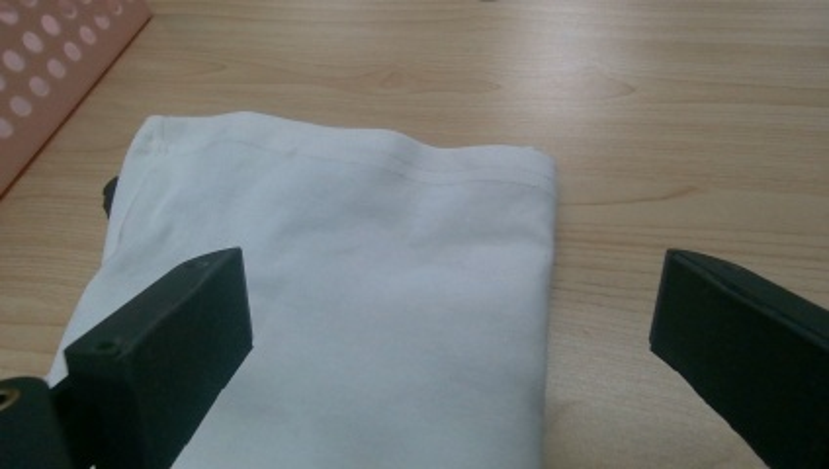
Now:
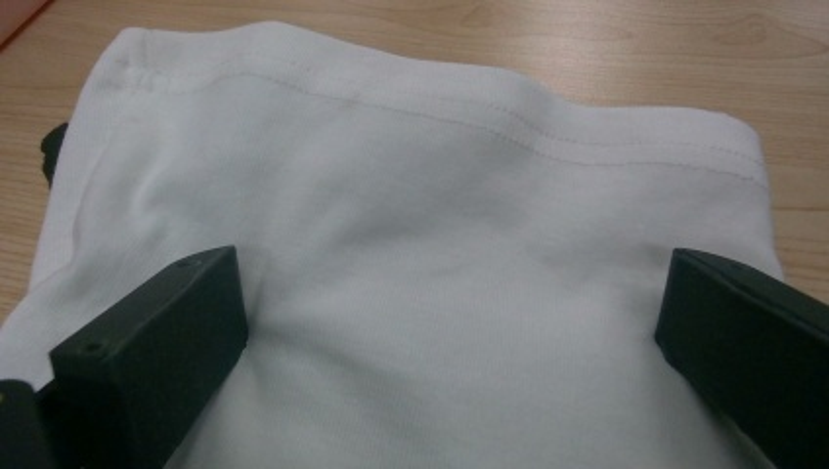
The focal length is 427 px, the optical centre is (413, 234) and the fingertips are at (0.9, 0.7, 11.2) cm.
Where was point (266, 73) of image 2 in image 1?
[239, 139]
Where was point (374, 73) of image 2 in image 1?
[306, 133]
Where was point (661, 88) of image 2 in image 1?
[514, 125]
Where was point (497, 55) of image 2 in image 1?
[403, 108]
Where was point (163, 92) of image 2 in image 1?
[174, 154]
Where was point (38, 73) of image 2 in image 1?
[90, 140]
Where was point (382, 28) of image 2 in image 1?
[325, 92]
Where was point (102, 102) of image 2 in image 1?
[137, 162]
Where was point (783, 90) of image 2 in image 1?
[596, 122]
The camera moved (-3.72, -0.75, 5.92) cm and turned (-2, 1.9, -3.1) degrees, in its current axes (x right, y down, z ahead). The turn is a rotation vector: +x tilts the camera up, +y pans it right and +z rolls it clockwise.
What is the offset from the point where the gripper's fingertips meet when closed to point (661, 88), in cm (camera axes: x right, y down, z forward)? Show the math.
In image 1: (514, 125)
Lens distortion: small
Corrected for the turn = (514, 125) rotated by (2, -1.9, 3.1) degrees = (506, 115)
Shift in x = 506 - 661 = -155 px
Pixels from centre = 506 - 413 = 93 px
Depth = (focal length · move right - pixels from centre · move ahead) / shift = (427 · (-3.72) - 93 · 5.92) / (-155) = (-1588.44 - 550.56) / (-155) = -2139 / (-155) = 13.8 cm
Right of the camera = (x - centre x) · depth / focal length = (661 - 413) · 13.8 / 427 = 8.0 cm
Down from the camera = (y - centre y) · depth / focal length = (88 - 234) · 13.8 / 427 = -4.7 cm
From the fingertips = (right, down, depth) - fingertips = (8.0, -4.7, 13.8) - (0.9, 0.7, 11.2) = (7.1, -5.4, 2.6) cm
Between the fingers? no
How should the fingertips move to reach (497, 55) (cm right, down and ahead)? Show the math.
In image 1: (403, 108)
Lens distortion: small
Corrected for the turn = (403, 108) rotated by (2, -1.9, 3.1) degrees = (396, 91)
Shift in x = 396 - 497 = -101 px
Pixels from centre = 396 - 413 = -17 px
Depth = (focal length · move right - pixels from centre · move ahead) / shift = (427 · (-3.72) - (-17) · 5.92) / (-101) = (-1588.44 - (-100.64)) / (-101) = -1487.8 / (-101) = 14.7 cm
Right of the camera = (x - centre x) · depth / focal length = (497 - 413) · 14.7 / 427 = 2.9 cm
Down from the camera = (y - centre y) · depth / focal length = (55 - 234) · 14.7 / 427 = -6.2 cm
From the fingertips = (right, down, depth) - fingertips = (2.9, -6.2, 14.7) - (0.9, 0.7, 11.2) = (2.0, -6.9, 3.5) cm
Between the fingers? no
